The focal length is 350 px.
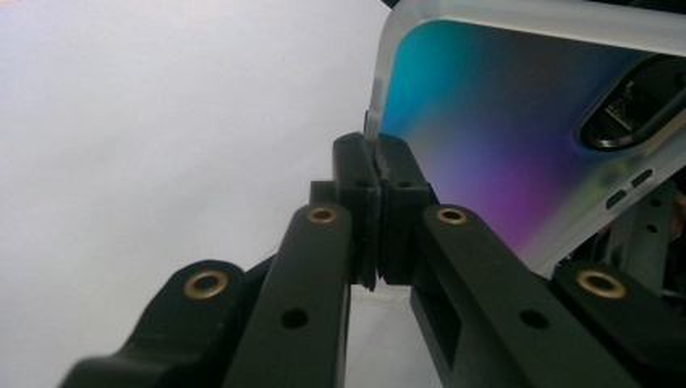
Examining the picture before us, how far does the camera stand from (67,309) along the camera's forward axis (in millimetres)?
190

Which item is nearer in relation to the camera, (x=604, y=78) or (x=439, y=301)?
(x=439, y=301)

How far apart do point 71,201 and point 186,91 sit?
12.8cm

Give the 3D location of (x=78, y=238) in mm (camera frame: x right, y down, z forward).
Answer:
(-160, 27, 210)

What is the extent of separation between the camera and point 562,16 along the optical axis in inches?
3.43

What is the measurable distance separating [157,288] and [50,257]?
0.060 metres

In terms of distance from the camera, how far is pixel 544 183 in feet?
0.474

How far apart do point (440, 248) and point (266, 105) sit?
0.934 ft

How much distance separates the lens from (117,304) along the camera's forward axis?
7.85 inches

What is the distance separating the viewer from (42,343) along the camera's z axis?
179mm

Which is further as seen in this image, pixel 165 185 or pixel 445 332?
pixel 165 185

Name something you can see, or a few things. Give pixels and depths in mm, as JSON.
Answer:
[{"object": "phone", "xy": [503, 136], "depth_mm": 127}]

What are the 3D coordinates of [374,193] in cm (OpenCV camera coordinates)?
(0.8, 0.0, 8.9)

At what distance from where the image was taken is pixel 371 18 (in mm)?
479

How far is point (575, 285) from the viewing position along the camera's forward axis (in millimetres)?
63

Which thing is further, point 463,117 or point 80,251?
point 80,251

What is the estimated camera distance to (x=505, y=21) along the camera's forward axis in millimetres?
88

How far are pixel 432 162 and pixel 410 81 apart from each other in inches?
1.64
